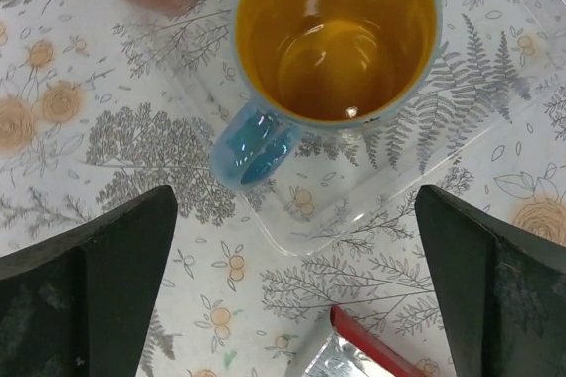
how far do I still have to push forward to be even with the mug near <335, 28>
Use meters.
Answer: 0.113 m
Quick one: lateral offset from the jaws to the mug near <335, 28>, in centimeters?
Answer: right 2.1 cm
